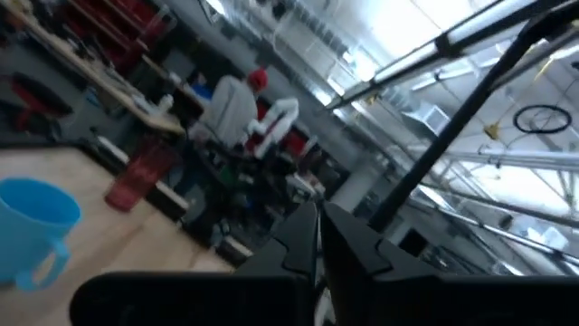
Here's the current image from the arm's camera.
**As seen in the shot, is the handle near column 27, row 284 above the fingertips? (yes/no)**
No.

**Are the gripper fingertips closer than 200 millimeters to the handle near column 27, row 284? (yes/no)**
No.

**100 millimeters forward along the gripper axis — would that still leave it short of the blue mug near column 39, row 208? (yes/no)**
Yes.

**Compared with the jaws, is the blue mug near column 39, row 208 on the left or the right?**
Left.

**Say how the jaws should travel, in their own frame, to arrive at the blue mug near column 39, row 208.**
320 millimeters to the left, 115 millimeters down, 218 millimeters forward.

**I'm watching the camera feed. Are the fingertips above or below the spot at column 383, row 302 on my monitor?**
Above.

